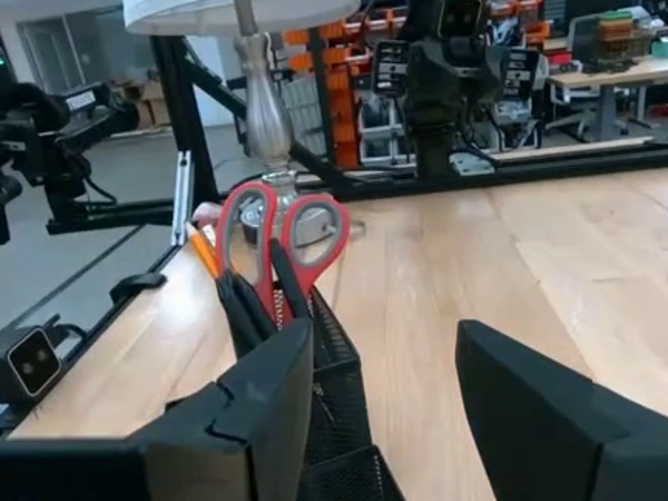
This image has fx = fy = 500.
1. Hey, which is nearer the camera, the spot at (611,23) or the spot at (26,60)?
the spot at (611,23)
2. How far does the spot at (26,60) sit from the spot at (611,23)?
5.02 meters
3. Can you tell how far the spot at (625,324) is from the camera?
0.38 meters
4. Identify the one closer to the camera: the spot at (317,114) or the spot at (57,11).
the spot at (317,114)
